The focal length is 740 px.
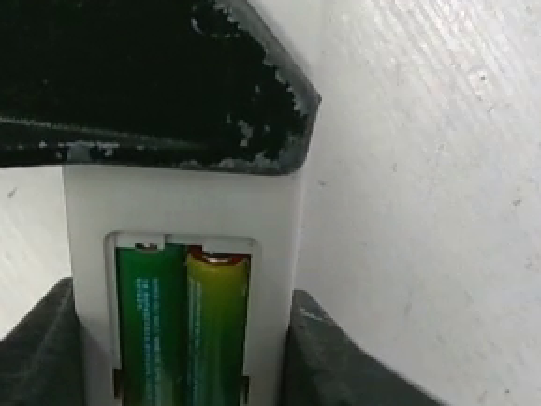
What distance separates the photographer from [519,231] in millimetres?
222

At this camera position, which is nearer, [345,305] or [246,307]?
[246,307]

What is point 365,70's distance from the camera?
0.219 meters

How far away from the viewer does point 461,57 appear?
216 mm

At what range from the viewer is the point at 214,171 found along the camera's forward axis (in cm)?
9.5

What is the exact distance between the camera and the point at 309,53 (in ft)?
0.313

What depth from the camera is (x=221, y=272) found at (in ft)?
0.366

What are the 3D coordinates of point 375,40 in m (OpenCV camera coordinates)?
(0.030, -0.047, 0.218)

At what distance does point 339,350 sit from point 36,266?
156 millimetres

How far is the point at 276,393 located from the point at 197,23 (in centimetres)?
4.5

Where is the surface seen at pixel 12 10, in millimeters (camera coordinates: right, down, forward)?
(-29, -22, 81)

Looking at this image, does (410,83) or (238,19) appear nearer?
(238,19)

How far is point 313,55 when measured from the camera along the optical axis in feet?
0.313

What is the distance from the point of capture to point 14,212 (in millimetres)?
237

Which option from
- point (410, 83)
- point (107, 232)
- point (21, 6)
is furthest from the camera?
point (410, 83)

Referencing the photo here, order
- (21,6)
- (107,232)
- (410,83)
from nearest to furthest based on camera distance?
(21,6)
(107,232)
(410,83)

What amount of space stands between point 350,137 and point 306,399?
5.59 inches

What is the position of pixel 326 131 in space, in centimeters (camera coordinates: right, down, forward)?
(1.6, -2.1, 22.3)

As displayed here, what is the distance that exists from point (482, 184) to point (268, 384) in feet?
0.475

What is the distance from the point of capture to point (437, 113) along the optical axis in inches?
8.64

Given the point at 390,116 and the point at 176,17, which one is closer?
the point at 176,17

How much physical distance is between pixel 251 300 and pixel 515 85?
0.133 metres

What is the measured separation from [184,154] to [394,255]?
145mm
